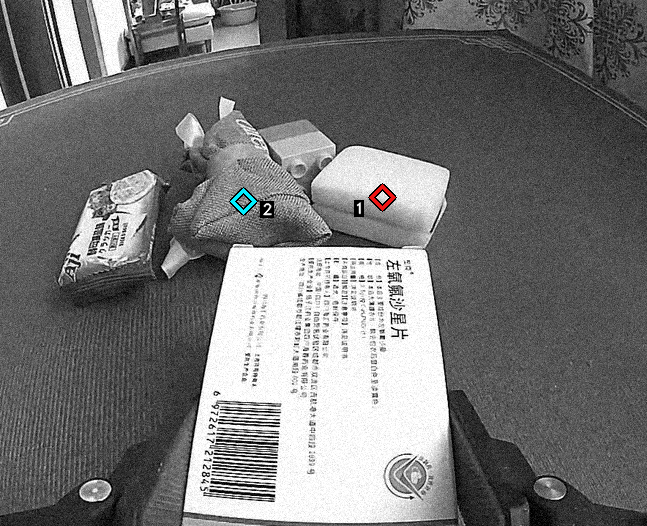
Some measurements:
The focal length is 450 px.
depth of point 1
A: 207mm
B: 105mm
A

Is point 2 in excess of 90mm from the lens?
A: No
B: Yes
B

